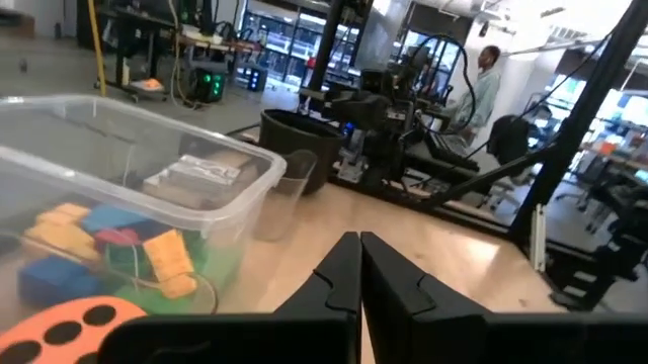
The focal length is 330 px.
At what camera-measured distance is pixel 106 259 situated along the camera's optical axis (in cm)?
25.4

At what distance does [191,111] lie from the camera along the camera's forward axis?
13.075 ft

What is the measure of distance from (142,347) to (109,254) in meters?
0.263

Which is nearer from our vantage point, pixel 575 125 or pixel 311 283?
pixel 311 283

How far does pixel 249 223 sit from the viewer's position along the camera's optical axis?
0.340 m

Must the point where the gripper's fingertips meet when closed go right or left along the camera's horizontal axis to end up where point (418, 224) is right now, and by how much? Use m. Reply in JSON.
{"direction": "right", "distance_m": 0.184}

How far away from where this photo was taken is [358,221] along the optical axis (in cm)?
61.6

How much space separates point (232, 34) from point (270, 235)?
515.9 centimetres

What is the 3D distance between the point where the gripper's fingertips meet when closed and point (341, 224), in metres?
0.479

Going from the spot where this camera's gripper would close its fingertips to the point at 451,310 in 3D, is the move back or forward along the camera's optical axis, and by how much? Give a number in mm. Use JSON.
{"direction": "back", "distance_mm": 52}

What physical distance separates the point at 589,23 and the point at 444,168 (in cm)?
475.2

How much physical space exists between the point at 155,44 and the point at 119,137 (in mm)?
4625

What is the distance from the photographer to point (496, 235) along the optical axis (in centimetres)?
76.4

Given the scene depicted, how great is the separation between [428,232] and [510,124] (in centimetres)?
362.5

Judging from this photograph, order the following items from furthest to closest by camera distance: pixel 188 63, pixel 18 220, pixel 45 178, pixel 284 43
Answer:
pixel 284 43, pixel 188 63, pixel 18 220, pixel 45 178

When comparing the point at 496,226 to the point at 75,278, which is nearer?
the point at 75,278

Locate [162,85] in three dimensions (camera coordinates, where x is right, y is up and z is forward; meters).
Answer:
(-2.143, 1.306, 4.255)

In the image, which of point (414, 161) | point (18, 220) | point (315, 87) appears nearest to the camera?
point (18, 220)

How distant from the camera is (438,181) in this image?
104.8cm

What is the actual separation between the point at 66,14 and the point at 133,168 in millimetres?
6363

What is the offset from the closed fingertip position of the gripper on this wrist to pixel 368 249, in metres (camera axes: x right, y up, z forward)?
(0.001, 0.002, -0.020)

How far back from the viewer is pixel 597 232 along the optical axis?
3889 mm

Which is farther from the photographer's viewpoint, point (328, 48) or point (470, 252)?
point (328, 48)

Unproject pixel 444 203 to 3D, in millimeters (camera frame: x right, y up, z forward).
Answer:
(295, -46, 817)

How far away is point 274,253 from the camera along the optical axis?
450 millimetres

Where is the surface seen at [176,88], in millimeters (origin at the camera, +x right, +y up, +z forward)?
(-2037, 1318, 4433)

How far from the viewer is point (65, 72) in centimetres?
401.0
